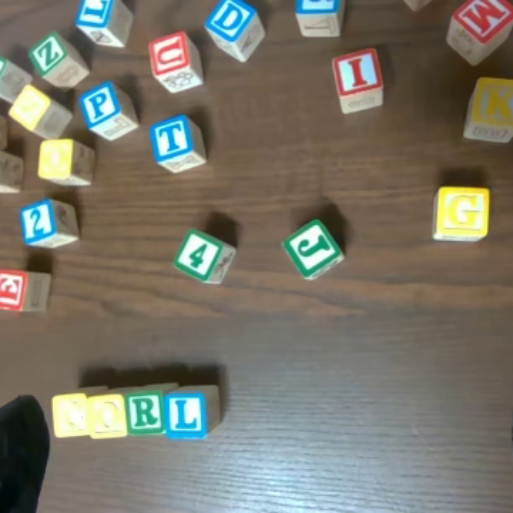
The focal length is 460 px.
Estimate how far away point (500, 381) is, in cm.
30.2
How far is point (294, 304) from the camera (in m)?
0.339
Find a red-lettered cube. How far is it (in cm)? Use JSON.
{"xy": [20, 287], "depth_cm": 36.1}
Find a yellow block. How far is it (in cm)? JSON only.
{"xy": [106, 405], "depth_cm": 33.3}
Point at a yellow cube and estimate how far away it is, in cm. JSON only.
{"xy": [460, 201], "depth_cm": 28.9}
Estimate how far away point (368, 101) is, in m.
0.329
